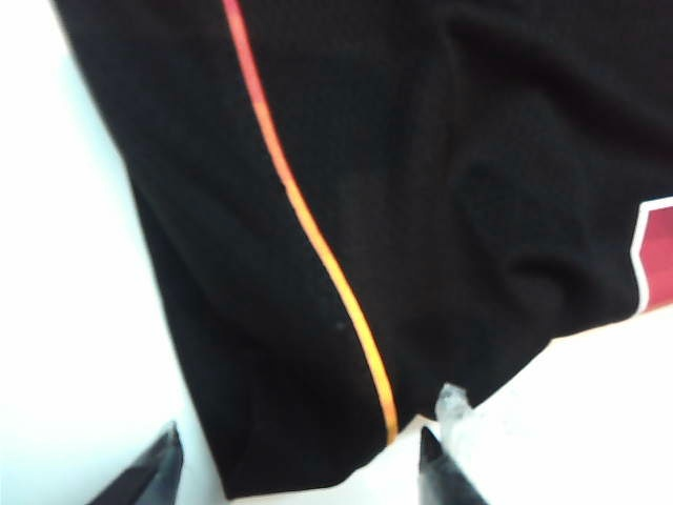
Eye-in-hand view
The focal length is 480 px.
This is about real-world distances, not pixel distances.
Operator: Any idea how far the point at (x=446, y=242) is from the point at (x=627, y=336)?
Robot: The point at (x=627, y=336) lies at a distance from the point at (x=446, y=242) of about 90 millimeters.
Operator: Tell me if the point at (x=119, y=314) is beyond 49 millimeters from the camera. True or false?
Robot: true
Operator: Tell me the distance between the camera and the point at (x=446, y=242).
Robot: The estimated depth of the point at (x=446, y=242) from the camera is 134 millimeters.
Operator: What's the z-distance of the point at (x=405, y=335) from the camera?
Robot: The point at (x=405, y=335) has a depth from the camera of 132 millimeters.
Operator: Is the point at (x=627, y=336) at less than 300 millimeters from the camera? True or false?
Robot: true
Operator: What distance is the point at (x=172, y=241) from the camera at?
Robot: The z-distance from the camera to the point at (x=172, y=241) is 115 millimeters.
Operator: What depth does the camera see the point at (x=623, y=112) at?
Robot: The depth of the point at (x=623, y=112) is 145 millimeters.
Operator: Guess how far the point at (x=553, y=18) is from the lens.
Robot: Seen from the camera, the point at (x=553, y=18) lies at a depth of 134 millimeters.
